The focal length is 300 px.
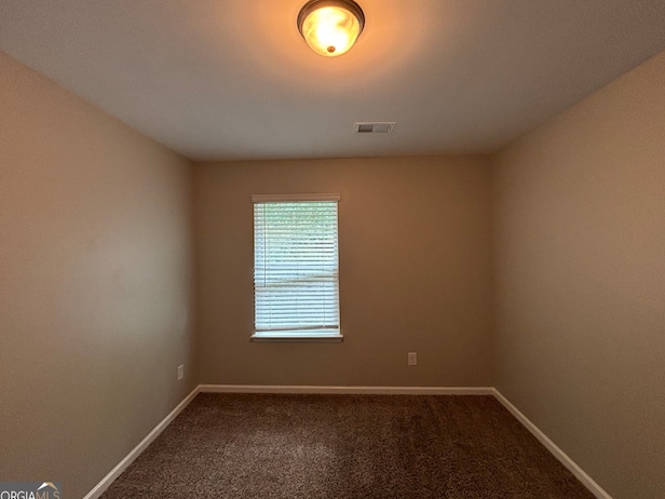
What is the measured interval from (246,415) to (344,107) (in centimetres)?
270

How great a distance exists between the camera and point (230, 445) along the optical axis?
230cm

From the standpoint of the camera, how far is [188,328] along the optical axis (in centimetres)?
298

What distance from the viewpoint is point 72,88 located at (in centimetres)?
165

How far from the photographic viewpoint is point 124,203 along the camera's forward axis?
2099 mm

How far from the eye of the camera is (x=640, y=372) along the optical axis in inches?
61.3

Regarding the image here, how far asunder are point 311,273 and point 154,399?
1.71 m

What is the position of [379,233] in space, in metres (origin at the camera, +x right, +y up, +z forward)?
(0.48, 0.16, 3.09)

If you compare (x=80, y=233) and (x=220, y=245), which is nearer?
(x=80, y=233)

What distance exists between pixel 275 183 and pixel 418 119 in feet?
5.16

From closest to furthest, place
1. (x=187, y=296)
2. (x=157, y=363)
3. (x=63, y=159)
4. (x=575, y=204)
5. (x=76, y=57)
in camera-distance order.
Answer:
(x=76, y=57) → (x=63, y=159) → (x=575, y=204) → (x=157, y=363) → (x=187, y=296)

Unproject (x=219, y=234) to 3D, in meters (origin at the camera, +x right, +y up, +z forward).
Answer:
(-1.20, 0.16, 3.16)

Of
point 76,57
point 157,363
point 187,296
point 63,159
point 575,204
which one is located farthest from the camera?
point 187,296

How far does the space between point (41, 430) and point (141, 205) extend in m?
1.48

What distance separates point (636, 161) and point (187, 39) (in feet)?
7.42

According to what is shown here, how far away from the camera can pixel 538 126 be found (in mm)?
2316

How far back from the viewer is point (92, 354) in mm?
1795

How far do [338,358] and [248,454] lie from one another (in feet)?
3.95

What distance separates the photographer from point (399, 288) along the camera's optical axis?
3090 mm

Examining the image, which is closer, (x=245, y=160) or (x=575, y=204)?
(x=575, y=204)

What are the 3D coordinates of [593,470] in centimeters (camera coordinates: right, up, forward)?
(159, -134, 184)

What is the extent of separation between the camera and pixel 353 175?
3.08 m

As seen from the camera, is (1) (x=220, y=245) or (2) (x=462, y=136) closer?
(2) (x=462, y=136)
